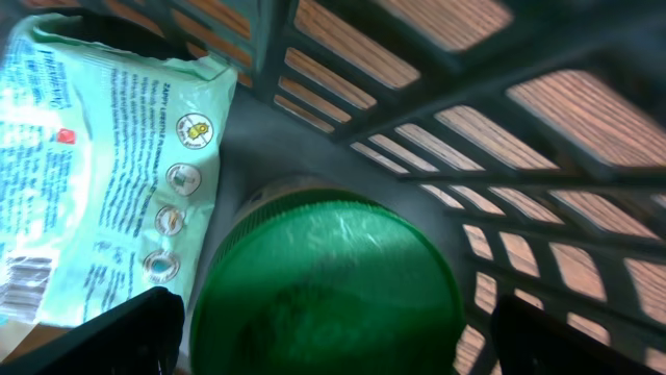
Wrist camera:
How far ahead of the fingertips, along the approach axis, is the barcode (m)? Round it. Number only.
0.03
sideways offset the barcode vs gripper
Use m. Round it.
left: 0.11
